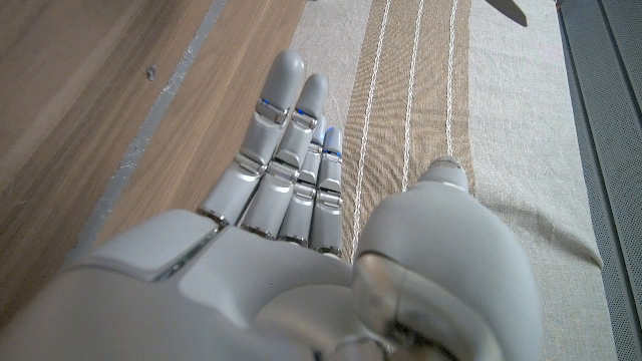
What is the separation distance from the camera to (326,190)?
0.127 m

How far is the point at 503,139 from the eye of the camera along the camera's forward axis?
1.914 ft

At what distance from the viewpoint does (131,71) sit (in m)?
0.243

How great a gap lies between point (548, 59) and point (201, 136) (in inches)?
38.75

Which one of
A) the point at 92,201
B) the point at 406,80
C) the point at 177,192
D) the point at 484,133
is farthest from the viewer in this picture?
the point at 406,80

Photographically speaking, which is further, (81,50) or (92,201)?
(92,201)

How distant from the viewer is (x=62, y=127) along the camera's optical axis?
0.636 ft

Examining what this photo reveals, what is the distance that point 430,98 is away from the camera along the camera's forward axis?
62.9 cm

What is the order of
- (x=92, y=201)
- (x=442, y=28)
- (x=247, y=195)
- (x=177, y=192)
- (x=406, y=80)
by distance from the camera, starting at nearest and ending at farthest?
1. (x=247, y=195)
2. (x=92, y=201)
3. (x=177, y=192)
4. (x=406, y=80)
5. (x=442, y=28)

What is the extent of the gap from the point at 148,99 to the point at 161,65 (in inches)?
1.69

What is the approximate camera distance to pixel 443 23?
737 millimetres

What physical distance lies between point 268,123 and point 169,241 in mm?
60

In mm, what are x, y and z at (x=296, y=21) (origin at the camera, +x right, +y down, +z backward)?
(-95, -504, -731)

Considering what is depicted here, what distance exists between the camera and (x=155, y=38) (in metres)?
0.263

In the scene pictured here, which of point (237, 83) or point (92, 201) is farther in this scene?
point (237, 83)

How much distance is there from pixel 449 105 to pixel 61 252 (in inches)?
30.36

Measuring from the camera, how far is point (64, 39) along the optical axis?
0.185 metres

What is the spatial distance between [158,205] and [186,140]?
96 mm

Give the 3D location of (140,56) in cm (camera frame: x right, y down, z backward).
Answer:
(-20.6, -13.6, -24.9)

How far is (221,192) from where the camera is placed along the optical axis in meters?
0.093

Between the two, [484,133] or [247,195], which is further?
[484,133]

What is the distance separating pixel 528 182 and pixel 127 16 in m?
0.773

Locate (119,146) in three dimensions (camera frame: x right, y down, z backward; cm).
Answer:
(-22.6, -4.2, -24.5)
